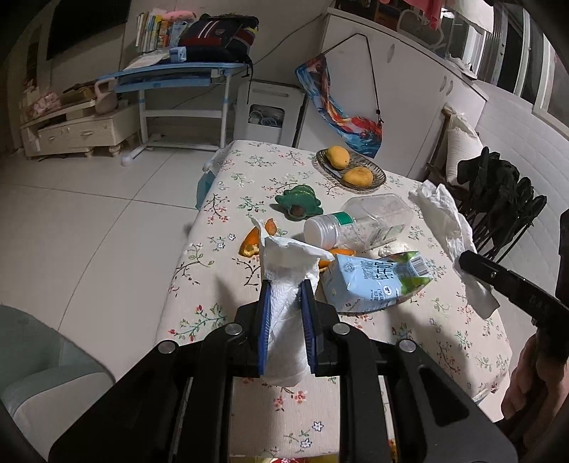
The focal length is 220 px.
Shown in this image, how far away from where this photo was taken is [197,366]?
5.3 cm

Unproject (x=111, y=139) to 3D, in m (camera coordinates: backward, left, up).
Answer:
(-0.979, 1.083, 0.578)

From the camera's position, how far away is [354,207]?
25.3 cm

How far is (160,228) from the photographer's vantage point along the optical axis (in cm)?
78.3

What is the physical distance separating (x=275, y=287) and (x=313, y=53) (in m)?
1.40

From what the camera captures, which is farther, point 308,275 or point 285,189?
point 285,189

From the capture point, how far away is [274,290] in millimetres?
120

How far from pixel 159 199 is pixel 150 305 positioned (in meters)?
0.53

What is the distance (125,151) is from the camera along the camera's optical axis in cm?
113.1

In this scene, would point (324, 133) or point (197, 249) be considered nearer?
point (197, 249)

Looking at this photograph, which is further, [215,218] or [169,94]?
[169,94]

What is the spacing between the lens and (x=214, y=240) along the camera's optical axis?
0.24 metres

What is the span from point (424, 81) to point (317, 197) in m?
1.22

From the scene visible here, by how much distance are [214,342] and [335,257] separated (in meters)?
0.15

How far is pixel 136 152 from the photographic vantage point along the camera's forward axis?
1.11 metres

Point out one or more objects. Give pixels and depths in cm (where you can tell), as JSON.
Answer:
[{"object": "blue desk", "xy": [178, 77], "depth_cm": 74.5}, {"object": "floral table", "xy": [228, 285], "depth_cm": 20.3}, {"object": "blue milk carton", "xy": [377, 281], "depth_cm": 19.3}, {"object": "white paper towel", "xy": [288, 264], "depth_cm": 12.6}, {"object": "clear plastic bottle", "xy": [359, 224]}, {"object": "green dish", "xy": [299, 203], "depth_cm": 28.5}]

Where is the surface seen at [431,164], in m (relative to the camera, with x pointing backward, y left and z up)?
(-1.173, -0.997, 0.448)

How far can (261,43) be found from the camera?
0.95 meters
